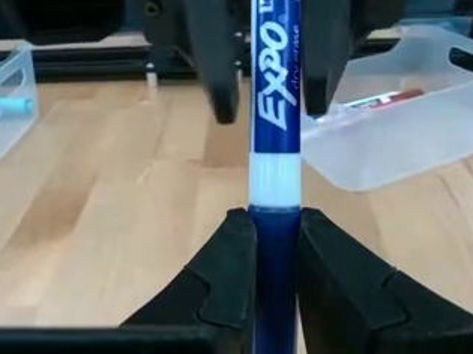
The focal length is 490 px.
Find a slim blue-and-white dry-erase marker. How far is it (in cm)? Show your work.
Location: (275, 2)
Opposite edges: (251, 145), (299, 145)
Size in pixels = 299 - 251 = 48 px
Actual size ≈ 1.0 cm
Distance from the camera = focal length · actual size / size in pixels = 490 · 1.0 / 48 = 10.2 cm
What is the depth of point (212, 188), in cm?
42.6
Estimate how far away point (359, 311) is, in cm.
6.5
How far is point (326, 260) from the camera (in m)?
0.080
